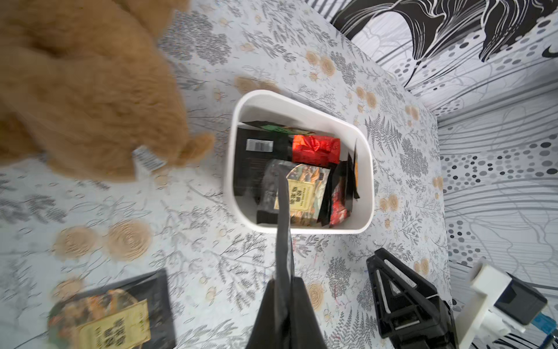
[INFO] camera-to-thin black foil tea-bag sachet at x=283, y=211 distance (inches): 4
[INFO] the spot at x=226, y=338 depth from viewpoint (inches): 9
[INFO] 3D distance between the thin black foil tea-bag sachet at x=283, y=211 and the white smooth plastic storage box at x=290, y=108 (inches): 8
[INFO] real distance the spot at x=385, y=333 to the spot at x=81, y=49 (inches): 14
